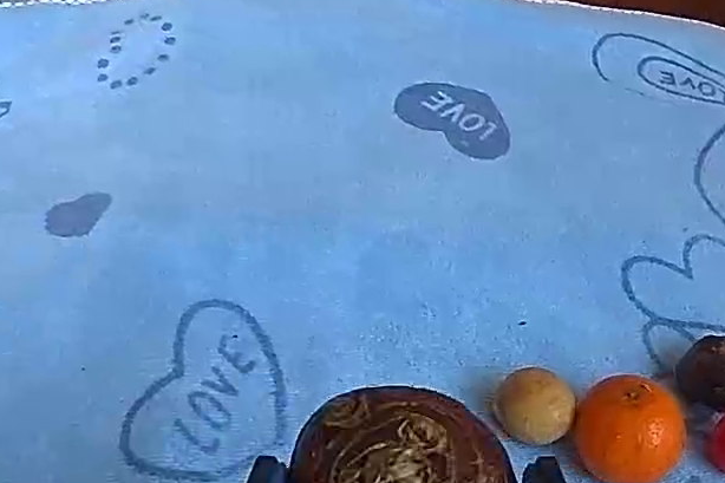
Does the tan round fruit at (533, 403) lie within pixel columns 0 to width / 2?
no
If I add a logo on one half, which half makes it overlap the mandarin at (627, 431), right or left?
right
Starting from the centre of the picture, which direction leads toward the mandarin at (627, 431), right or left?
right
